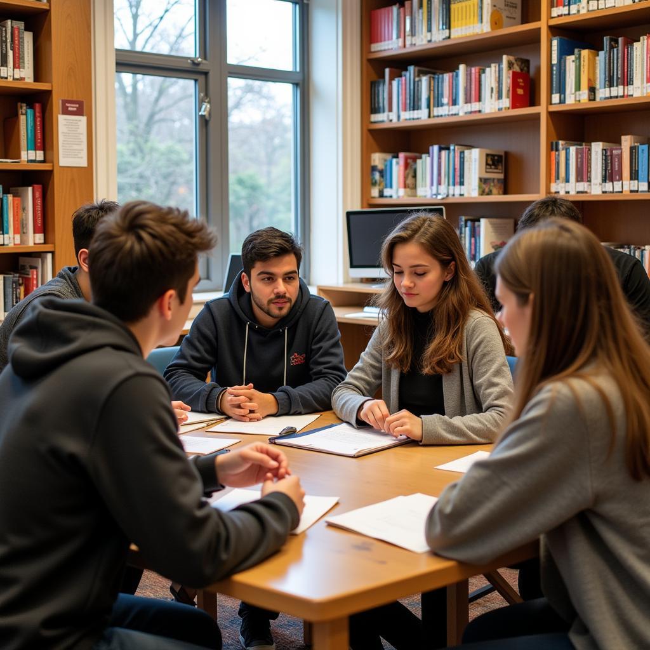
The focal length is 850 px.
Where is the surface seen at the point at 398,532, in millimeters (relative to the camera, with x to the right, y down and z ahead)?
(121, 340, 1395)

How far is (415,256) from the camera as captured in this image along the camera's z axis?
2.22 m

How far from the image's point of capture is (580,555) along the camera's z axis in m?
1.26

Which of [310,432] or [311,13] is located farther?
[311,13]

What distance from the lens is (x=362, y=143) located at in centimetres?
499

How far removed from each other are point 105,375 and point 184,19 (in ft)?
12.7

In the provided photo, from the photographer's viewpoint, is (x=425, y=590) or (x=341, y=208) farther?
(x=341, y=208)

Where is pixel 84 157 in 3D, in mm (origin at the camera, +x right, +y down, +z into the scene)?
(-1105, -767, 3893)

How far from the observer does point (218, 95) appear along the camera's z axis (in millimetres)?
4762

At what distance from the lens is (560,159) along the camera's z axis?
400 cm

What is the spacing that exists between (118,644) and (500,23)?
3807 mm

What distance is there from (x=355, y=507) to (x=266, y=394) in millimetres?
803

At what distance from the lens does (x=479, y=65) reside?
15.3ft

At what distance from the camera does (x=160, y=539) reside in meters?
1.17

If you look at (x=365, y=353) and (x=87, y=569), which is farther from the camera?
(x=365, y=353)

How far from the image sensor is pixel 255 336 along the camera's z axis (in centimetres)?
261

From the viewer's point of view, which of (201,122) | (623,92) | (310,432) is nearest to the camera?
(310,432)

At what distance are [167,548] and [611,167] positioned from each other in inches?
127

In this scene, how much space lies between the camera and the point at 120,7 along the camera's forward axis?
4348 mm

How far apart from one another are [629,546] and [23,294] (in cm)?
323

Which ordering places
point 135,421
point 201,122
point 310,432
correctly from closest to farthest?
point 135,421
point 310,432
point 201,122

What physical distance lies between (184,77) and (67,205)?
123 centimetres

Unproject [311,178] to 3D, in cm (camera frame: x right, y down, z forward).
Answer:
(-8, -90, 520)
